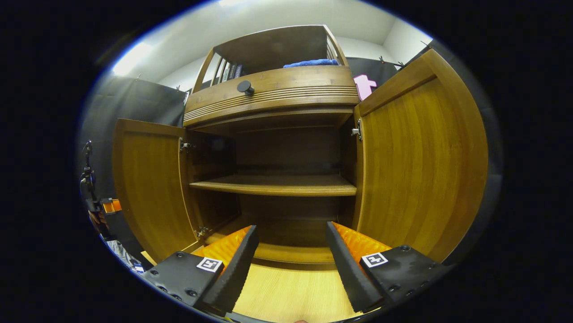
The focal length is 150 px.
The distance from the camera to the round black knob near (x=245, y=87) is 30.6 cm.
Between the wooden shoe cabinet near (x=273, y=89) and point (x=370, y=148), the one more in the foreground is point (x=370, y=148).
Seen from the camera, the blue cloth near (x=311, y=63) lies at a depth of 34.1 cm.
